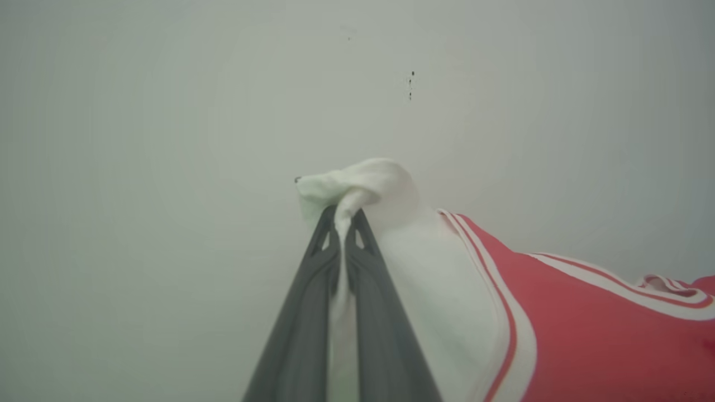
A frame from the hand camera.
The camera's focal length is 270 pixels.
Please report the distance between the lens and the surface at (53, 147). (Unit: inches) Just the number.
Answer:
13
how far the plain pale wall at (167, 111) from the surface at (429, 27)
(Unit: inches) Just the number.
Answer:
17
What's the z-distance of the plain pale wall at (167, 111) from the camera, in inches? Just the number.
Answer:
14
What's the camera depth reading for the surface at (121, 188), in inches? Just the number.
Answer:
14
how far away is the surface at (279, 255) from the camera in this shot
(Unit: inches) Just the number.
Answer:
15
Please report the distance between the lens and the surface at (429, 27). (Unit: inches) Just the number.
Answer:
18
Looking at this photo, what's the depth of the surface at (241, 128), in inches? Just the number.
Answer:
14
Is the surface at (63, 173) nearer than 10 inches to the camera or not? Answer yes or no.
Answer:
no
